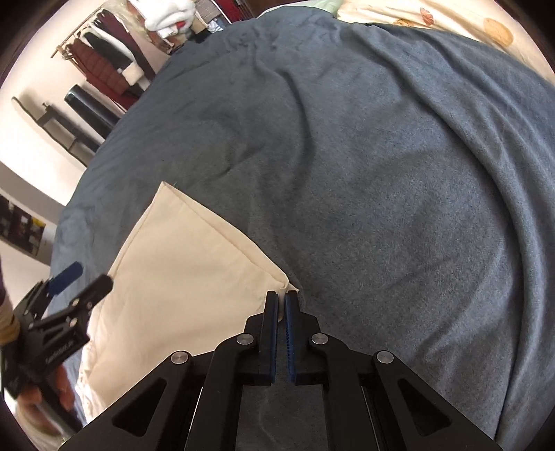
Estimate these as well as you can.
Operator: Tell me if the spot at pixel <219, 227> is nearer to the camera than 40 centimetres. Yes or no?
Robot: yes
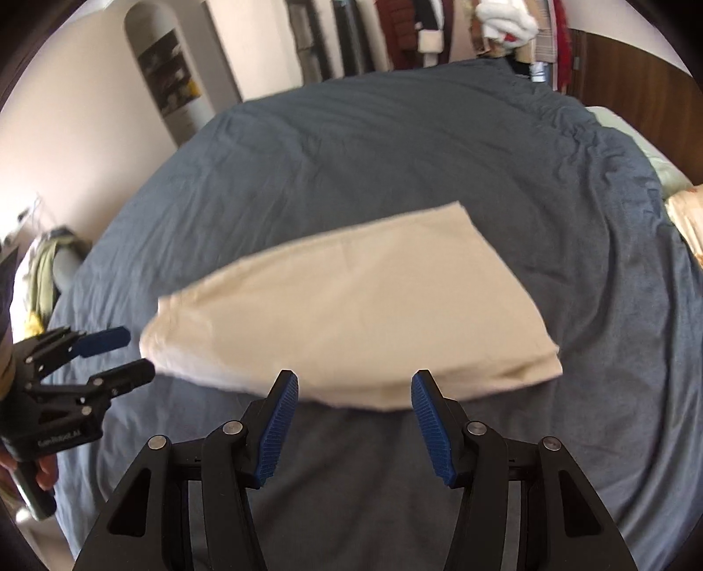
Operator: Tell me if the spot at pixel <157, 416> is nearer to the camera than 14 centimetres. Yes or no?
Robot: no
